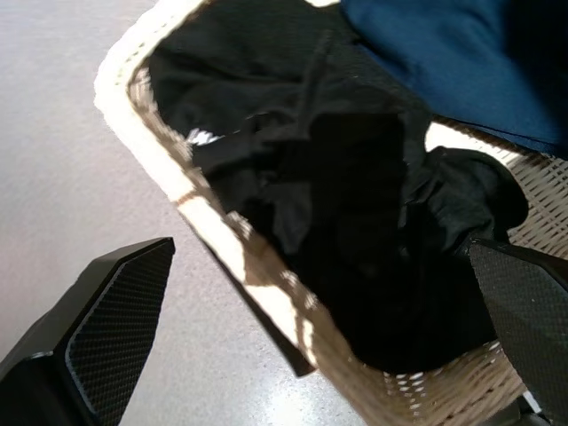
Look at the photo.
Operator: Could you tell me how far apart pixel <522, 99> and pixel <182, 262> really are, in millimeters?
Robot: 590 mm
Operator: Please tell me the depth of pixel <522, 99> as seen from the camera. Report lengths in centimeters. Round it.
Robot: Roughly 21 cm from the viewpoint.
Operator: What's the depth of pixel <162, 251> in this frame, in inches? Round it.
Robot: It's 4 in away.
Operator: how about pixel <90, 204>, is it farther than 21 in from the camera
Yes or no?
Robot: yes
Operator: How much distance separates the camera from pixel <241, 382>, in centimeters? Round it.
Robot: 65 cm, roughly.
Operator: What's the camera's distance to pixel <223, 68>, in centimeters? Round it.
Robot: Close to 22 cm.
